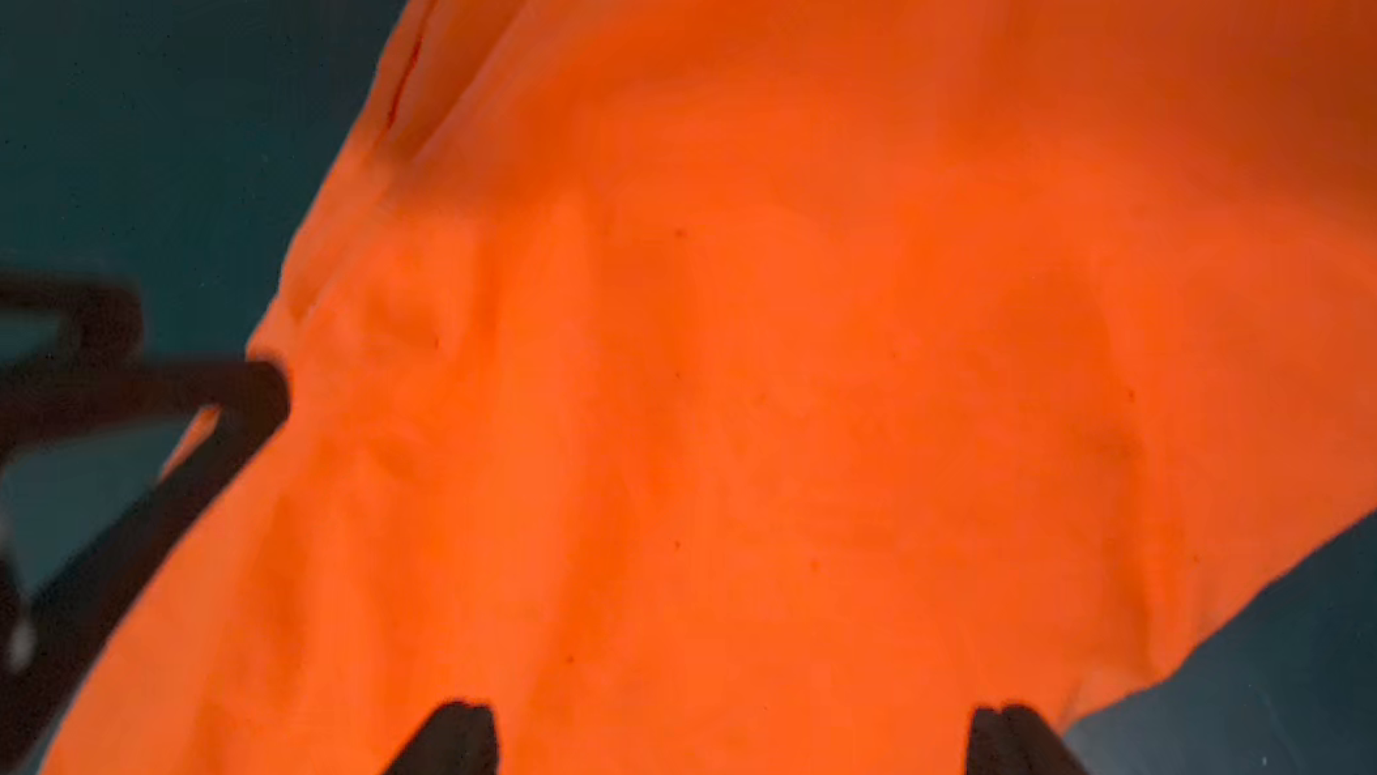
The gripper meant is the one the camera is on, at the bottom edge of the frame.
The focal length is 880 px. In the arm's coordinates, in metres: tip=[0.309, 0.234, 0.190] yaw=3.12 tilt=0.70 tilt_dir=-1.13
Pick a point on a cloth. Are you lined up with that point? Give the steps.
Cloth: at (933, 230)
Going straight down, the gripper lands at: (901, 550)
Error right in the image: about 0.012 m
Error up in the image: about 0.087 m
Image right, in the arm's axes = (cos(yaw), sin(yaw)) = (cos(3.12), sin(3.12)) = (-1.000, 0.022)
Image up, in the arm's axes = (-sin(yaw), cos(yaw)) = (-0.022, -1.000)
Move = error right * image right + error up * image up = 0.012 * (-1.000, 0.022) + 0.087 * (-0.022, -1.000) = (-0.014, -0.087) m
Target = tip + move = (0.309, 0.234) + (-0.014, -0.087) = (0.295, 0.147) m
Distance to move = sqrt((-0.014)^2 + (-0.087)^2) = 0.088 m
Lined up (within 0.02 m)? 0.088 >= 0.02, so no
